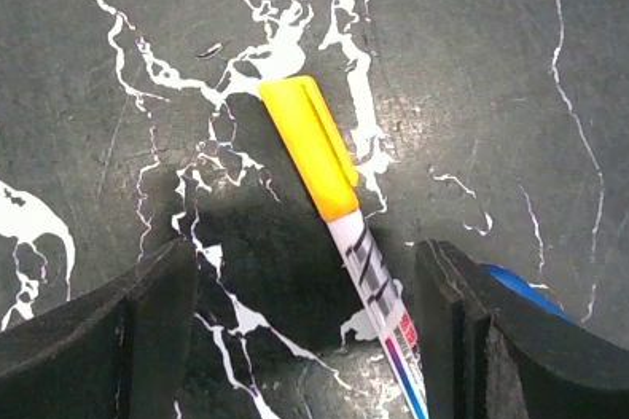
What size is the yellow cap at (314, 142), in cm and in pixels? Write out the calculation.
Actual size ≈ 4.0 cm
Edges: (283, 79), (349, 212)
Apparent size = √((349 − 283)² + (212 − 79)²) = 148 px
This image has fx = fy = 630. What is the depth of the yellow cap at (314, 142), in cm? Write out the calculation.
Depth = focal length × actual size / apparent size = 630 × 4.0 / 148 = 17.0 cm
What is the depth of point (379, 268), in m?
0.180
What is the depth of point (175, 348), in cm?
12.5
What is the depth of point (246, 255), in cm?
17.6
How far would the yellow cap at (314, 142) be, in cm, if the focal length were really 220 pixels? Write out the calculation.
Depth = focal length × actual size / apparent size = 220 × 4.0 / 148 = 5.9 cm
